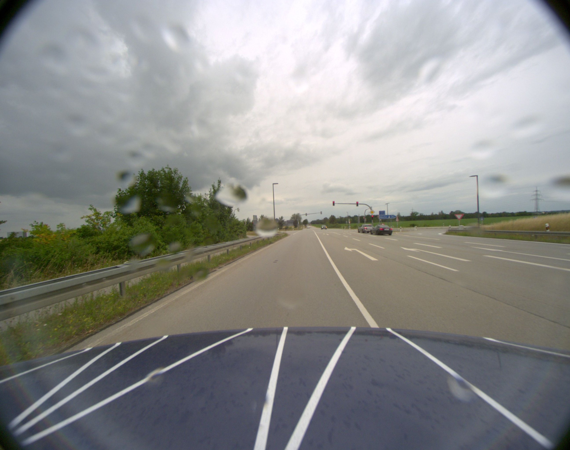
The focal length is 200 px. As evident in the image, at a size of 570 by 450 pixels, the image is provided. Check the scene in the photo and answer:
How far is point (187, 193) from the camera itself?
14323 mm

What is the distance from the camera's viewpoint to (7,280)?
5.89 m

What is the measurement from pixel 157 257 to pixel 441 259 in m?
13.9

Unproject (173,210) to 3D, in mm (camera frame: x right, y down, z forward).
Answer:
(-8126, -1190, 14410)

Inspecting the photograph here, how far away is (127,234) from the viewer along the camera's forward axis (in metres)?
9.87

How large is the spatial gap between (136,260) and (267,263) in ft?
22.8

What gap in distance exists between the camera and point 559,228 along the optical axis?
1807 centimetres

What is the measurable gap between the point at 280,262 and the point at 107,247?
7.66 m

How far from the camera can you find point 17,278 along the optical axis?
592cm

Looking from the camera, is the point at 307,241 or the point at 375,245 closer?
the point at 375,245

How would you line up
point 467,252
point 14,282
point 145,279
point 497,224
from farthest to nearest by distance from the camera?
point 497,224
point 467,252
point 14,282
point 145,279

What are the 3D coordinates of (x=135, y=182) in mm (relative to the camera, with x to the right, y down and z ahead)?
(-9386, -2820, 12495)

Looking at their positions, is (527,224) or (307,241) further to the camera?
(527,224)

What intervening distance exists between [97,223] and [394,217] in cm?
4447

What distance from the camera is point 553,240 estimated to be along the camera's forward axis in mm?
14036

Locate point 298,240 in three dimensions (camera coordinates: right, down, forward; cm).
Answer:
(126, 139, 2093)

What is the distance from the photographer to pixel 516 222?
24548 millimetres

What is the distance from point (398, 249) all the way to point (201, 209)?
15.9 m

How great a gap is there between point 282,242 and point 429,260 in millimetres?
11985

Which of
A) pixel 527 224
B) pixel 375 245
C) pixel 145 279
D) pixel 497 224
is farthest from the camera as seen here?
pixel 497 224

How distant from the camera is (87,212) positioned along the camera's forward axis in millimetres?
9283

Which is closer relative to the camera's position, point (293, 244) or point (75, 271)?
point (75, 271)

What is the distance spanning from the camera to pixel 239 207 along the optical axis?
5162 cm
